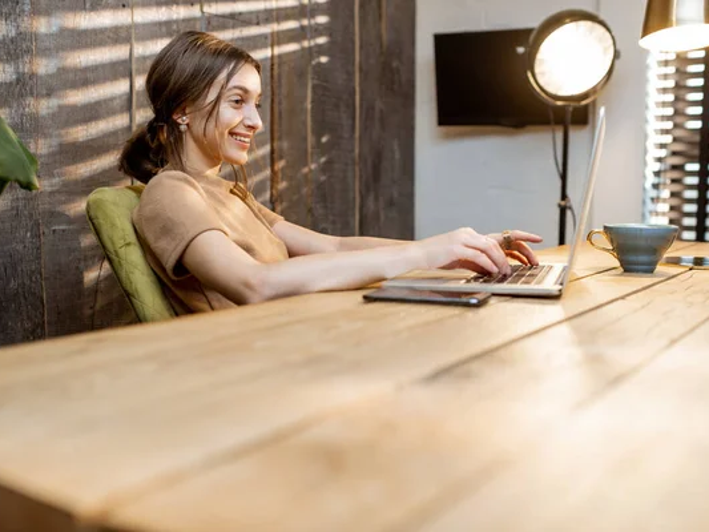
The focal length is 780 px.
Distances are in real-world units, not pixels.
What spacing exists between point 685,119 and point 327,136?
1.40m

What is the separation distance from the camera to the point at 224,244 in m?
1.35

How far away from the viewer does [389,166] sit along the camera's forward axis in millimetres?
3402

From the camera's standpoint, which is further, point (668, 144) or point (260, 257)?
point (668, 144)

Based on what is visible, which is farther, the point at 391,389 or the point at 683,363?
the point at 683,363

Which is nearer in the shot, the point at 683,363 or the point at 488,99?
the point at 683,363

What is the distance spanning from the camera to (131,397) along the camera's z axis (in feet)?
1.93

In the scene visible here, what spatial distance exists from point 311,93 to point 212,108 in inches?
49.2

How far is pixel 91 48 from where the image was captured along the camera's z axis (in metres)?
2.01

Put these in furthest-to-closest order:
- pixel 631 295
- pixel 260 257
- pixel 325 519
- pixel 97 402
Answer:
pixel 260 257
pixel 631 295
pixel 97 402
pixel 325 519

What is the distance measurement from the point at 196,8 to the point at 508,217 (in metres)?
1.65

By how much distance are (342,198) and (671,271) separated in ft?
5.37

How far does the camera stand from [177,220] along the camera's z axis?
54.4 inches

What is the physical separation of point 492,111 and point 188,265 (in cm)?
213

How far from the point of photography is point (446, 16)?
3.41 metres

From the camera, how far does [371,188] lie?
3.29 meters

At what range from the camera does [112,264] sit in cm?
148

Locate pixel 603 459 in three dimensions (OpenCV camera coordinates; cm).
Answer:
(15, 12, 47)

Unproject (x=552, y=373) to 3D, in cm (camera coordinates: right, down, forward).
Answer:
(17, 9, 69)

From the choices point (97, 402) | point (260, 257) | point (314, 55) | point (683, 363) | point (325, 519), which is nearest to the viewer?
point (325, 519)

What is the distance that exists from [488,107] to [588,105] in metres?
0.40

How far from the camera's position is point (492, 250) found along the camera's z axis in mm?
1343

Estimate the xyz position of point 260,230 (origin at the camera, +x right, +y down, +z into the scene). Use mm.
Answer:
(-212, -79, 1745)
